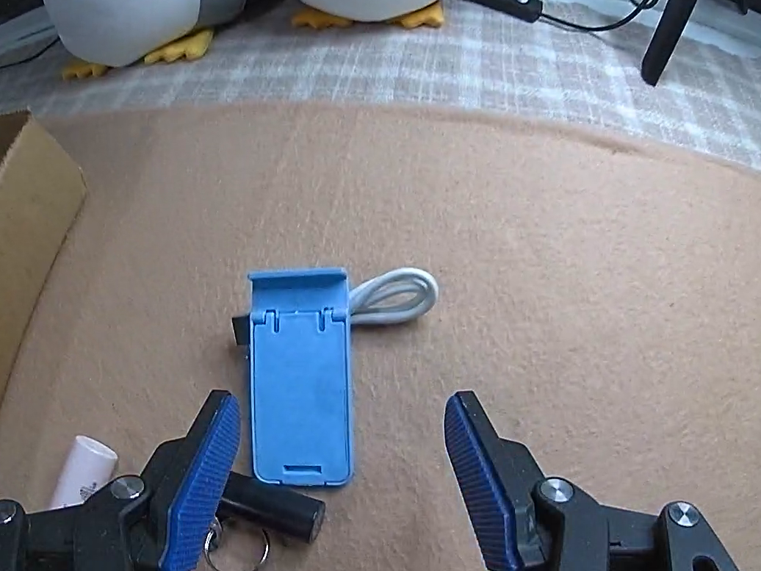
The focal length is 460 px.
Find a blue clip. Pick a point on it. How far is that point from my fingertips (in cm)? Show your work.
Where the fingertips would meet: pixel (344, 409), depth ≈ 12.9 cm
Blue clip: pixel (300, 328), depth ≈ 15.9 cm
Forward = object depth − fingertip depth = 15.9 − 12.9 = 3.0 cm
Right of the fingertips ≈ -1.5 cm
Down from the fingertips ≈ -2.1 cm
Distance = √(forward² + right² + down²) = √(3.0² + (-1.5)² + (-2.1)²) = 4.0 cm
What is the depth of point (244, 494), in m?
0.140
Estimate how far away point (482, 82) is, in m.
0.231
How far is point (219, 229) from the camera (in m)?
0.209
